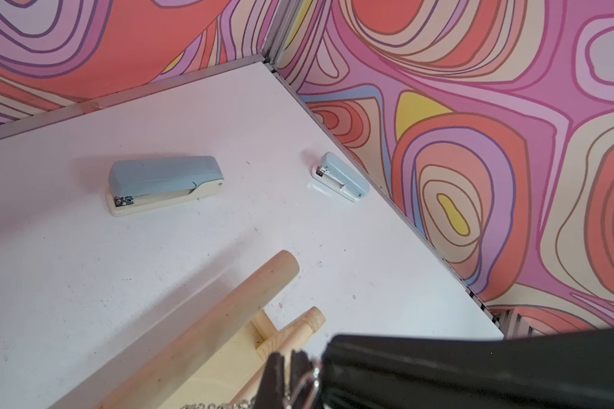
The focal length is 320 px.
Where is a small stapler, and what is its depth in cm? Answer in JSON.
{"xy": [149, 183], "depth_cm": 38.8}
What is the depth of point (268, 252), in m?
0.472
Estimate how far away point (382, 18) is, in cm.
56.6
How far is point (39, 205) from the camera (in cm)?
37.7
